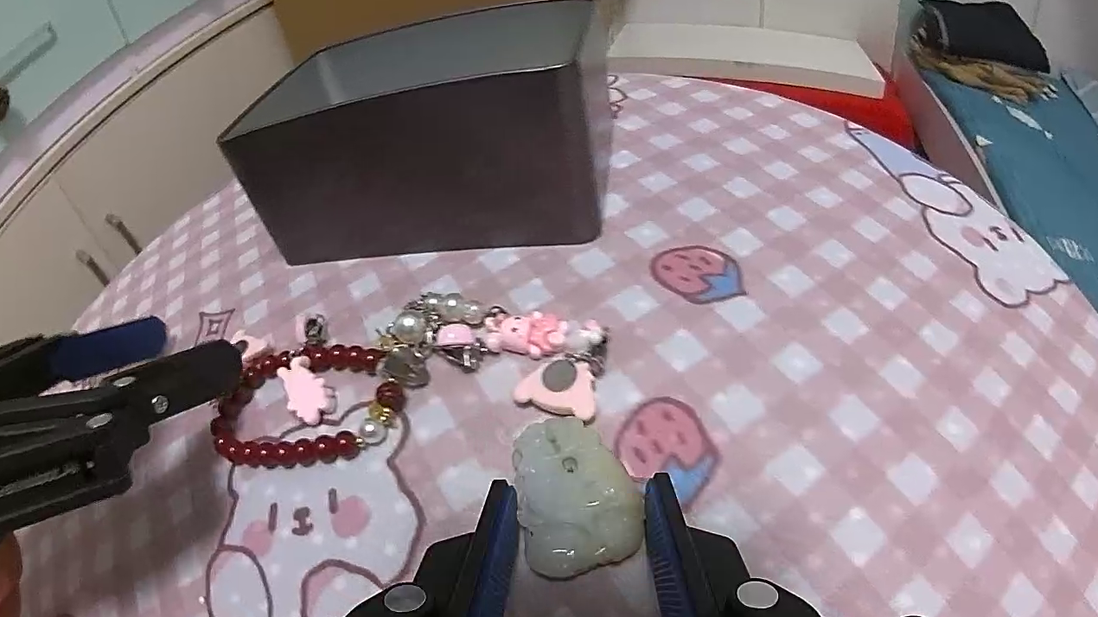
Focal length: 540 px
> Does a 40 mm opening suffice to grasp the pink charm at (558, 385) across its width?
yep
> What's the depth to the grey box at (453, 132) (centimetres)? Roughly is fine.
Approximately 16 cm.
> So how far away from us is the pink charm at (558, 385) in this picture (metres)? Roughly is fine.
The camera is 0.15 m from the pink charm at (558, 385).
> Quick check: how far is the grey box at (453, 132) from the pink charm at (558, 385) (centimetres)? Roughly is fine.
Somewhere around 9 cm.
